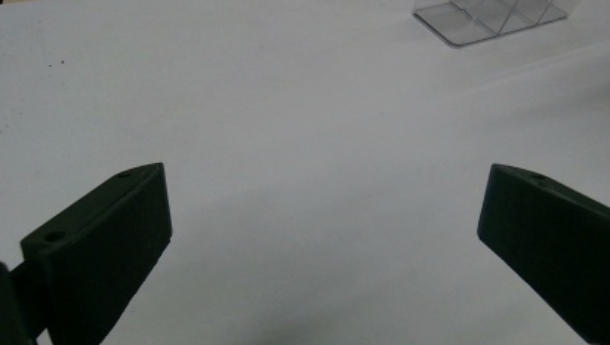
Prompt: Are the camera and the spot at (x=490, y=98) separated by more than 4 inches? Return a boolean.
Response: True

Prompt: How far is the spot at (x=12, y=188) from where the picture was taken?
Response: About 6.5 inches

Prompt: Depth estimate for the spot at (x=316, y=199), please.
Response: About 6.6 inches

